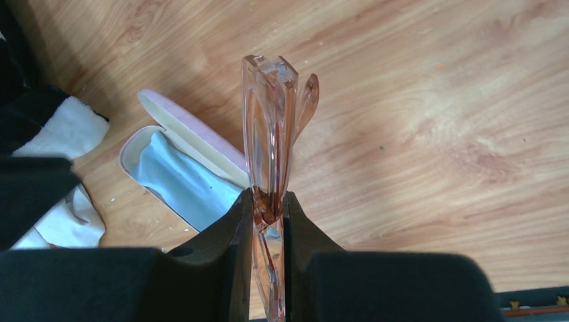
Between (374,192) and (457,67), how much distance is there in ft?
0.38

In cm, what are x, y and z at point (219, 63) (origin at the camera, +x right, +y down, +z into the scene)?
(-6.1, -9.3, 27.8)

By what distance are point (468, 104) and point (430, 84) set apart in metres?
0.03

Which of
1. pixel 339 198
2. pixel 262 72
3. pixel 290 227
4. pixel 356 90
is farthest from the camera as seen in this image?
pixel 339 198

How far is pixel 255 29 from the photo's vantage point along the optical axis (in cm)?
25.5

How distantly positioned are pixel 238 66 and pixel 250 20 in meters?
0.04

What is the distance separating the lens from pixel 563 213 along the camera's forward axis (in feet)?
0.69

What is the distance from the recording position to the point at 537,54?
18.9 cm

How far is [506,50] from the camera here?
195 mm

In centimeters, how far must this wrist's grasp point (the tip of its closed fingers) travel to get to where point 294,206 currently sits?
3.5

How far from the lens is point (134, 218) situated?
0.39m

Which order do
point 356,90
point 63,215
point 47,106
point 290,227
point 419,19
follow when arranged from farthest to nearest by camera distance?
1. point 63,215
2. point 47,106
3. point 356,90
4. point 419,19
5. point 290,227

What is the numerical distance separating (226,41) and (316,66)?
3.55 inches

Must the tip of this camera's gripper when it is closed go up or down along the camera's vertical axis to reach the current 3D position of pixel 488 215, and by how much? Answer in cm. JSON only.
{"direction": "down", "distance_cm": 2.5}

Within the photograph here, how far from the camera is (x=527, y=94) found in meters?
0.20

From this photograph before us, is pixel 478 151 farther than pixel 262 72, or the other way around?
pixel 478 151

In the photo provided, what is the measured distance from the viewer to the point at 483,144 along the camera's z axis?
0.21 meters

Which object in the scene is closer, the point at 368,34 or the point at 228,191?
the point at 368,34

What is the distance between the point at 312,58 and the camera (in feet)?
0.80

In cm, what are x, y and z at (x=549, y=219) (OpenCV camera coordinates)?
(19.9, 4.4, 21.3)

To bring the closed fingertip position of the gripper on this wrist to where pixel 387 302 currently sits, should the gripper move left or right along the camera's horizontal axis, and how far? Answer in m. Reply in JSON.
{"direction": "right", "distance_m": 0.017}

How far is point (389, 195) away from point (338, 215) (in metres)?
0.05

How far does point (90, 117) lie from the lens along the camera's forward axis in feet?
1.02

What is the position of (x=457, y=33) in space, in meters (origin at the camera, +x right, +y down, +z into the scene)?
(0.124, -0.089, 0.202)

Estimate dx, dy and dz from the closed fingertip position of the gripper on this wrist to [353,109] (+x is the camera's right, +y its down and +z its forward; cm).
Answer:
(6.7, -6.2, 9.4)

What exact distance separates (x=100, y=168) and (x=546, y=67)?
47.1 cm

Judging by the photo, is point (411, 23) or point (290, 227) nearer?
point (290, 227)
